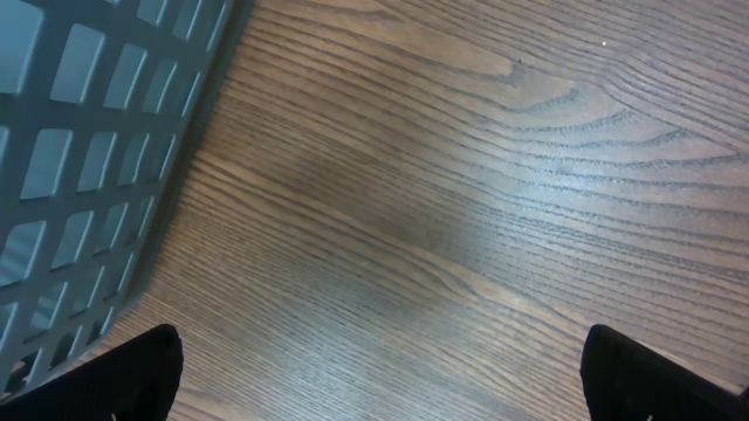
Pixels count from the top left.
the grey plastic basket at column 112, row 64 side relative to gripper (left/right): Left.
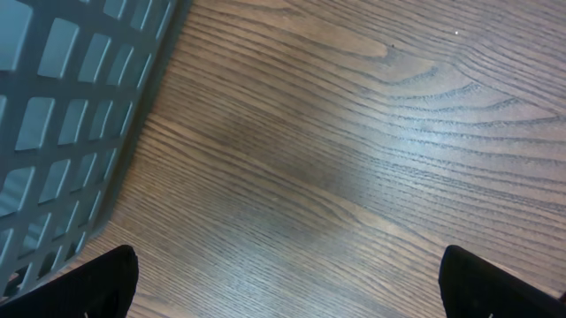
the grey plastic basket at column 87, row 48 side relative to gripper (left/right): Left.
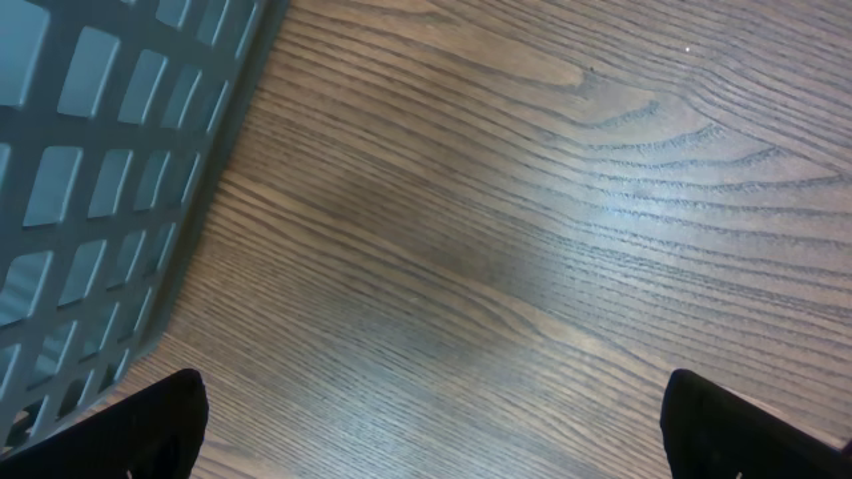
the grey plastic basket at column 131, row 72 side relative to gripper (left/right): Left.
